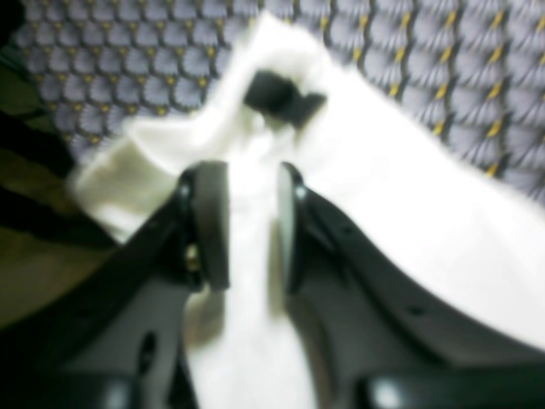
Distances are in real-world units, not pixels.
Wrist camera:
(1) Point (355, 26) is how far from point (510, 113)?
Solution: Going straight from point (510, 113) to point (355, 26) covers 0.112 m.
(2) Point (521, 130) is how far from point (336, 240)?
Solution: Going straight from point (336, 240) to point (521, 130) covers 0.169 m.
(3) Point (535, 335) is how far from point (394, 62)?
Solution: Going straight from point (394, 62) to point (535, 335) covers 0.168 m.
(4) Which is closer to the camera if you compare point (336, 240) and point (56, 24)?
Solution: For point (336, 240) versus point (56, 24), closer to the camera is point (336, 240).
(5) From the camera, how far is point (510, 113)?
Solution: The distance from the camera to point (510, 113) is 0.187 m.
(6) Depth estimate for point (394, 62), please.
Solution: Measured from the camera, point (394, 62) is 0.208 m away.
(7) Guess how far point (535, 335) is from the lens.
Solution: Seen from the camera, point (535, 335) lies at a depth of 0.145 m.
